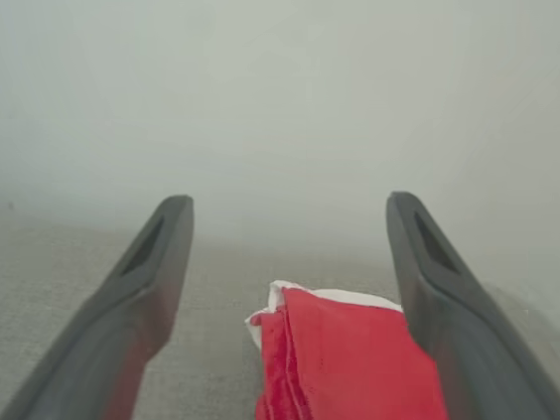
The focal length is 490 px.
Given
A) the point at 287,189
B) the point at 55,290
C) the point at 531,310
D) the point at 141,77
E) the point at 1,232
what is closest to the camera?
the point at 55,290

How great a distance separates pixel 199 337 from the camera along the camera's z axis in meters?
0.299

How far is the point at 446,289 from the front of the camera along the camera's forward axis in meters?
0.083

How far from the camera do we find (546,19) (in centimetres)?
40.7

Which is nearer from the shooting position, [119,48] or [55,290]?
[55,290]

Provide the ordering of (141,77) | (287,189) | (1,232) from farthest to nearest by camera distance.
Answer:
1. (287,189)
2. (141,77)
3. (1,232)

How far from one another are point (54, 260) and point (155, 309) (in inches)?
11.36

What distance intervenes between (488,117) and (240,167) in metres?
0.247

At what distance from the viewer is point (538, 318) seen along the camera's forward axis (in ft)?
1.307

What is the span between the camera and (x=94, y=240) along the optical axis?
1.229ft

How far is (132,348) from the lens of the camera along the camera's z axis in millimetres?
80

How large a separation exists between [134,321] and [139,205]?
451 millimetres

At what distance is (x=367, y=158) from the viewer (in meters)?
0.480

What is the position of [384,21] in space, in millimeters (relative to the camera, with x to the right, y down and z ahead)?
(93, -167, 415)

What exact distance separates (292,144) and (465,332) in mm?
410

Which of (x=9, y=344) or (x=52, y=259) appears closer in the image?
(x=9, y=344)

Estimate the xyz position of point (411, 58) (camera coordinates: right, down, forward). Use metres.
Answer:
(0.121, -0.139, 0.430)

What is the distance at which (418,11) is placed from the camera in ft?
1.345

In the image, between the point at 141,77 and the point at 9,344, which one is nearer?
the point at 9,344

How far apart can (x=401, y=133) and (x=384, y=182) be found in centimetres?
5.5

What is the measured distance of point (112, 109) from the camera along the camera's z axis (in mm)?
465

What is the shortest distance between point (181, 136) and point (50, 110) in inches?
4.93

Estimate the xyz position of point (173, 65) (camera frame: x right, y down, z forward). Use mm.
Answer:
(-96, -133, 443)
